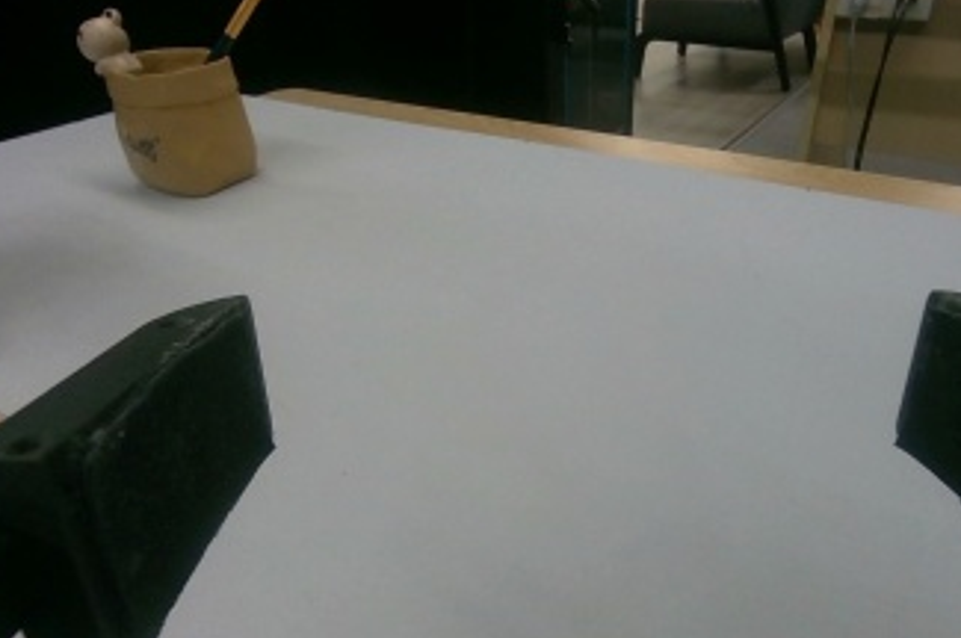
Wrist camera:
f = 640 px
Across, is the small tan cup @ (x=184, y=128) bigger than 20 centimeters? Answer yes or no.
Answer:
No
